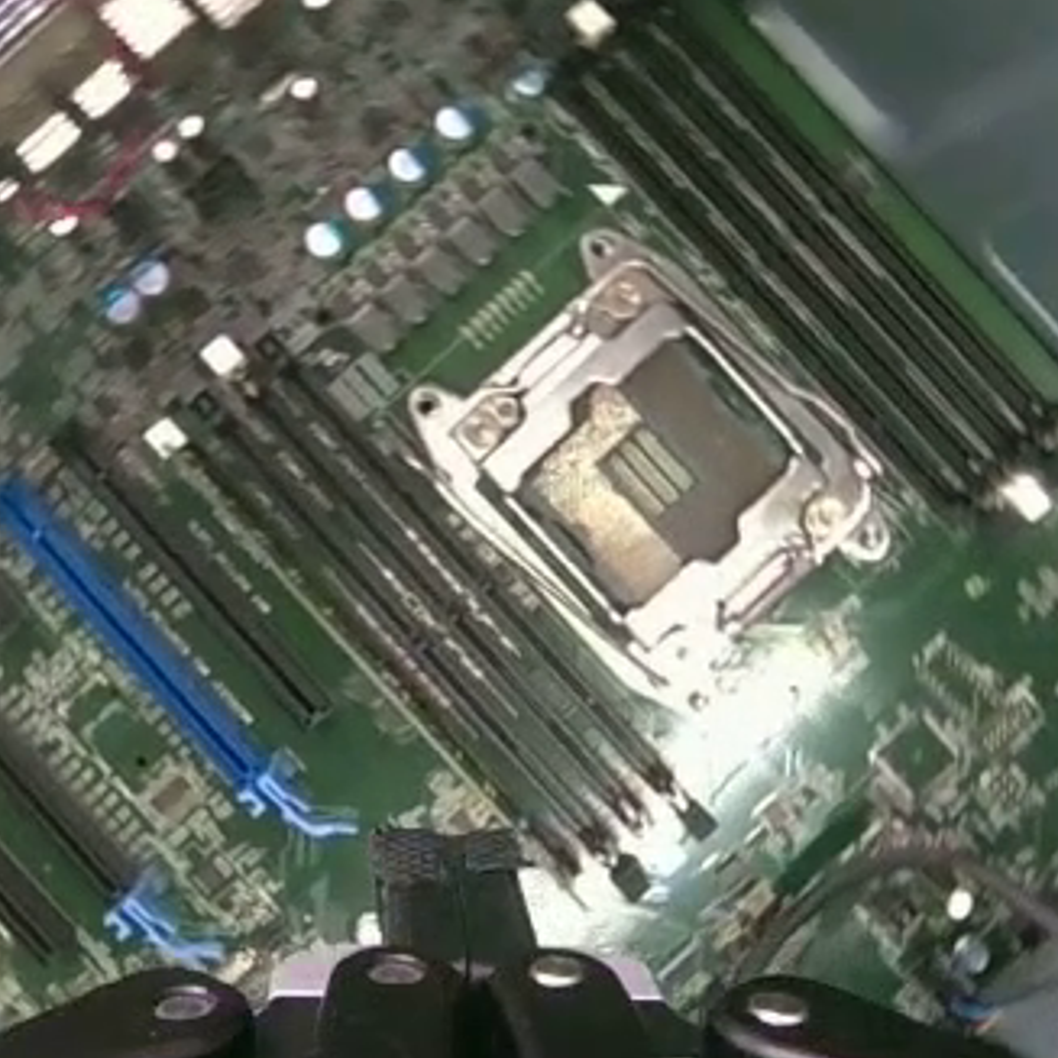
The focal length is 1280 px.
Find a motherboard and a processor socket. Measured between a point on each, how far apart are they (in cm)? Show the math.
Motherboard: pixel (448, 412), depth ≈ 30.0 cm
Processor socket: pixel (642, 461), depth ≈ 30.1 cm
Gap in the image plane ≈ 4.7 cm
Depth gap = 30.1 − 30.0 = 0.1 cm
Straight-line distance = √(gap in the image plane² + depth gap²) = √(4.7² + 0.1²) = 4.7 cm
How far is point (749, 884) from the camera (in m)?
0.296
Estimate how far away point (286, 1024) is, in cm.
9.8
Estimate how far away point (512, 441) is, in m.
0.295
